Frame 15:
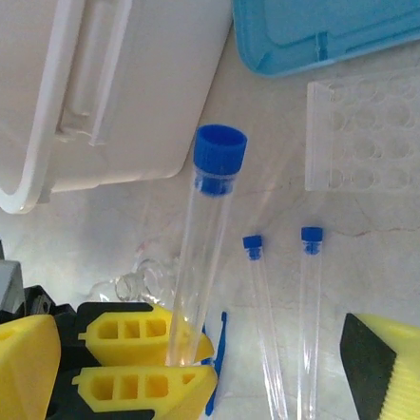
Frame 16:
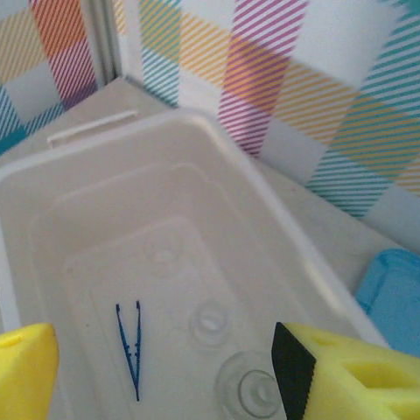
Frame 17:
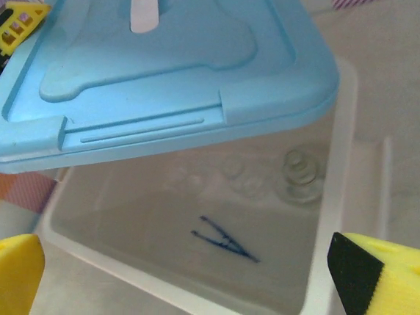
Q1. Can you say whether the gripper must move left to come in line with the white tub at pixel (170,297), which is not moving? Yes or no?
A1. yes

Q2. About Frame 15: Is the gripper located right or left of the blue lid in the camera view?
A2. left

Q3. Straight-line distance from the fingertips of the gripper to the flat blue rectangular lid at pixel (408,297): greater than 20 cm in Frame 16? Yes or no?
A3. yes

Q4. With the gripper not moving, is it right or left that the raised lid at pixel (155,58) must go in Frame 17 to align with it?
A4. right

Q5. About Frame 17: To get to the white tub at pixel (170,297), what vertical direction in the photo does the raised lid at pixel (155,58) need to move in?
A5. down

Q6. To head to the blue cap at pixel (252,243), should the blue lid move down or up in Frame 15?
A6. down

